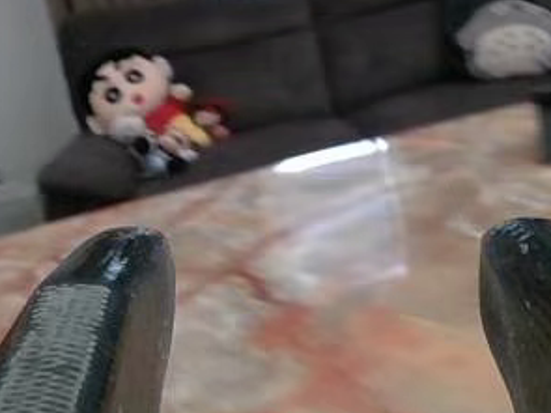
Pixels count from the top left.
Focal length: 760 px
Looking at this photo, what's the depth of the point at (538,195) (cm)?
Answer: About 66.7 cm from the camera.
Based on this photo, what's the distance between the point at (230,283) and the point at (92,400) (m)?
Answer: 0.581 m or so.
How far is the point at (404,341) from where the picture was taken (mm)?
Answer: About 495 mm from the camera.
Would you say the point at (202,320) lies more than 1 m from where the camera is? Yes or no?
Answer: No.
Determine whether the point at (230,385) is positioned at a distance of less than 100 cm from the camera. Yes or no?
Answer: Yes.
